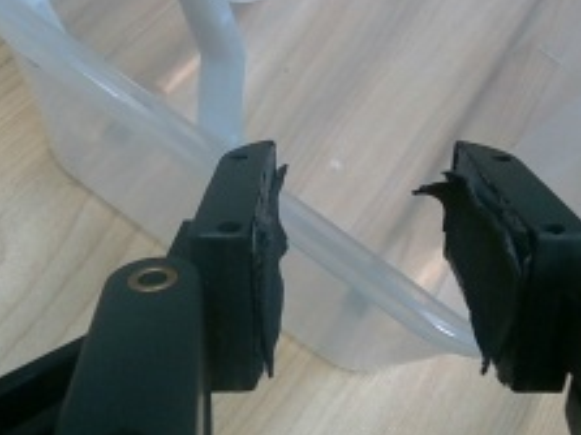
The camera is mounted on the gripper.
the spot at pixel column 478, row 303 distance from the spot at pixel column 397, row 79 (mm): 203
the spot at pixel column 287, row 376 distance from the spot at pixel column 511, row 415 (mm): 96
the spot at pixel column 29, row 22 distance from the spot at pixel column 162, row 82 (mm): 118
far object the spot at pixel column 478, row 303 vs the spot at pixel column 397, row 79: spot at pixel column 397, row 79
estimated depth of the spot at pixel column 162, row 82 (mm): 250
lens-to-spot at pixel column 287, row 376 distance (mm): 218
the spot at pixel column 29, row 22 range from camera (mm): 133
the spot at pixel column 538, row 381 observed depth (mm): 84
